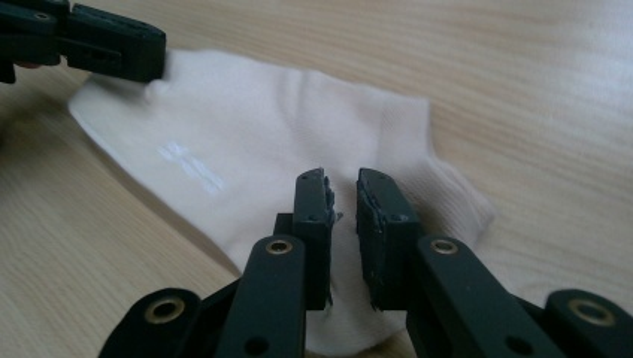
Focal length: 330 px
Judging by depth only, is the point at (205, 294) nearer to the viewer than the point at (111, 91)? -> yes
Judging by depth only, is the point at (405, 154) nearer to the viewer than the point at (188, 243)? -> yes
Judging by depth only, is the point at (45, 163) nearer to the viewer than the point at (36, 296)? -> no
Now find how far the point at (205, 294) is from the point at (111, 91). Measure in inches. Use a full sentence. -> Measured point to point, the point at (111, 91) and the point at (205, 294) are 5.0 inches apart.
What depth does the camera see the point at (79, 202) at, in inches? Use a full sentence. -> The scene depth at the point at (79, 202) is 5.9 inches.
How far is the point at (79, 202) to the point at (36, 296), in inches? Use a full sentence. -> As the crow flies, the point at (79, 202) to the point at (36, 296) is 1.7 inches.
